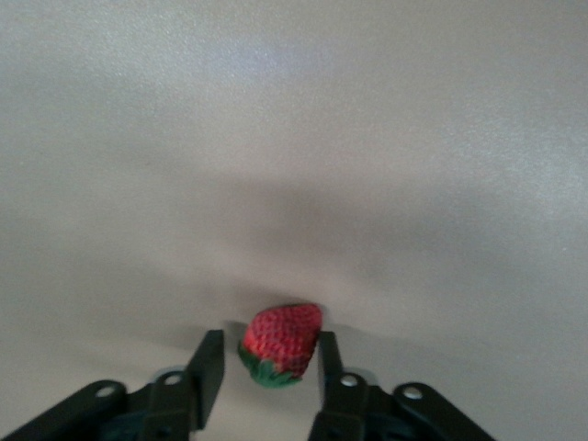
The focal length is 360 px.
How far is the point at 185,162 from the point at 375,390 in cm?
11.3

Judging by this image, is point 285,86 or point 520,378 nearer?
point 285,86

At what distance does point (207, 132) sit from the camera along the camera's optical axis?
0.14 metres

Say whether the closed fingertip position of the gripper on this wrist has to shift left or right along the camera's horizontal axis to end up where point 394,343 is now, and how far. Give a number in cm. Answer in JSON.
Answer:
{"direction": "right", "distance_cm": 5.7}

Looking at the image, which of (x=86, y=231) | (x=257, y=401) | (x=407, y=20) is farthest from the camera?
(x=257, y=401)

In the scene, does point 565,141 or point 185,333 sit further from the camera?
point 185,333

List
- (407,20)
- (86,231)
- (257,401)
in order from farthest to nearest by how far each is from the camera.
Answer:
(257,401) > (86,231) > (407,20)

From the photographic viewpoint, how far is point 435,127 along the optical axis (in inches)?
5.62

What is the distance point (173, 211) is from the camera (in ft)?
0.50

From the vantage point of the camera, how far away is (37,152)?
148mm

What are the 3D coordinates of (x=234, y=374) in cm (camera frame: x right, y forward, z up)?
(-3.0, 17.4, -7.5)

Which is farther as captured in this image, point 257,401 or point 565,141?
point 257,401

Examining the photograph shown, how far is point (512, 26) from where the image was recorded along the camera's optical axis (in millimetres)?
133

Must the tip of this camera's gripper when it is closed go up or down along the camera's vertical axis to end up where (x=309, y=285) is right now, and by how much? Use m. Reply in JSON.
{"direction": "up", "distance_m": 0.031}

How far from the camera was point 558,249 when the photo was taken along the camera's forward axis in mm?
155

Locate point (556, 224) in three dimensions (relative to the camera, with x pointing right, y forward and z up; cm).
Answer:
(11.2, 15.2, -0.1)

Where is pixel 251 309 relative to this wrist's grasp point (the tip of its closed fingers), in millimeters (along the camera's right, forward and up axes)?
(-10, 0, 19)

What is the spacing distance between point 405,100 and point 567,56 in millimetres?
63

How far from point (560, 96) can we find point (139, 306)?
201 mm

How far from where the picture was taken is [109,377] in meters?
0.17

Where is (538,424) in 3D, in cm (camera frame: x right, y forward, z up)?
(12.2, 17.7, -10.2)

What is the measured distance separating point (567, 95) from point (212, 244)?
0.515 feet

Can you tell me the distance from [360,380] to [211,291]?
0.08 m

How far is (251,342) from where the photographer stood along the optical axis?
141 millimetres

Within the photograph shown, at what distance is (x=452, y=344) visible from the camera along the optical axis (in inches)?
6.60

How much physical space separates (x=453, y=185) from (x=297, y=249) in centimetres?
7.1

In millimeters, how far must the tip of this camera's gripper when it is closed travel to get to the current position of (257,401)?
34
